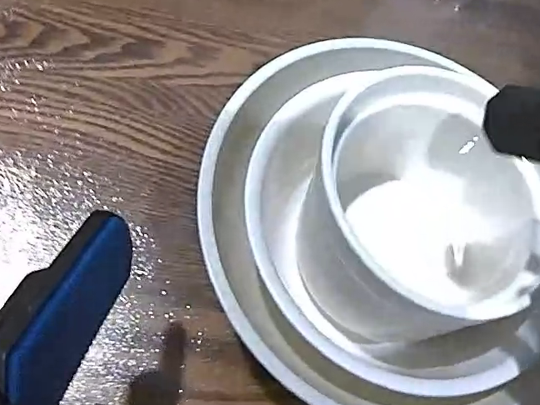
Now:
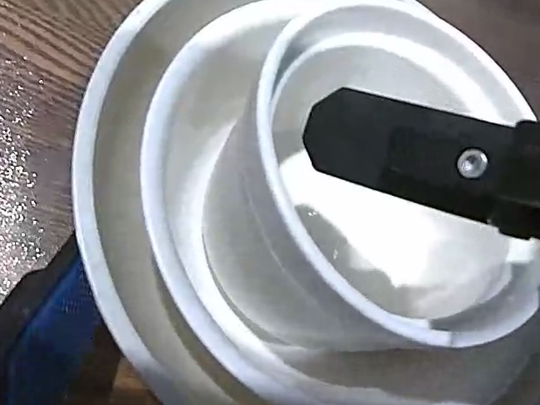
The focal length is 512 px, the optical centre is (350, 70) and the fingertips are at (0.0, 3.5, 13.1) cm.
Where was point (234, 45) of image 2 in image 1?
[304, 118]
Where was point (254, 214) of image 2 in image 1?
[334, 248]
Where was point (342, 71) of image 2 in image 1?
[392, 128]
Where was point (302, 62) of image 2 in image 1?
[356, 125]
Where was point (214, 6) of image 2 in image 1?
[281, 96]
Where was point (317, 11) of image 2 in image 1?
[365, 83]
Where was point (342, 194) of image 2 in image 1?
[395, 219]
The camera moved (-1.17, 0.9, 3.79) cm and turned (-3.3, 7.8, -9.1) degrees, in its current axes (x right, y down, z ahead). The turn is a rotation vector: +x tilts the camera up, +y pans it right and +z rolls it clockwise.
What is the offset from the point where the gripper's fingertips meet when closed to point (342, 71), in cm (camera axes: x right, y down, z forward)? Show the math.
In image 1: (392, 128)
Lens distortion: small
Corrected for the turn = (392, 128) rotated by (3.3, -7.8, 9.1) degrees = (315, 99)
Shift in y = 99 − 71 = 28 px
Pixels from centre = 99 − 70 = 29 px
Depth = (focal length × move down − pixels from centre × move ahead) / shift = (512 × 0.9 − 29 × 3.79) / 28 = (460.8 − 109.91) / 28 = 350.89 / 28 = 12.5 cm
Right of the camera = (x − centre x) × depth / focal length = (342 − 350) × 12.5 / 512 = -0.2 cm
Down from the camera = (y − centre y) × depth / focal length = (71 − 70) × 12.5 / 512 = 0.0 cm
Offset = (right, down, depth) − fingertips = (-0.2, 0.0, 12.5) − (0.0, 3.5, 13.1) = (-0.2, -3.5, -0.6) cm
Would the fingertips close on that exact spot? no
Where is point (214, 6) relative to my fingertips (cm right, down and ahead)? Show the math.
In image 1: (281, 96)
Lens distortion: small
Corrected for the turn = (281, 96) rotated by (3.3, -7.8, 9.1) degrees = (208, 50)
Shift in y = 50 − 6 = 44 px
Pixels from centre = 50 − 70 = -20 px
Depth = (focal length × move down − pixels from centre × move ahead) / shift = (512 × 0.9 − (-20) × 3.79) / 44 = (460.8 − (-75.8)) / 44 = 536.6 / 44 = 12.2 cm
Right of the camera = (x − centre x) × depth / focal length = (214 − 350) × 12.2 / 512 = -3.2 cm
Down from the camera = (y − centre y) × depth / focal length = (6 − 70) × 12.2 / 512 = -1.5 cm
Offset = (right, down, depth) − fingertips = (-3.2, -1.5, 12.2) − (0.0, 3.5, 13.1) = (-3.2, -5.0, -0.9) cm
Would the fingertips close on that exact spot? no
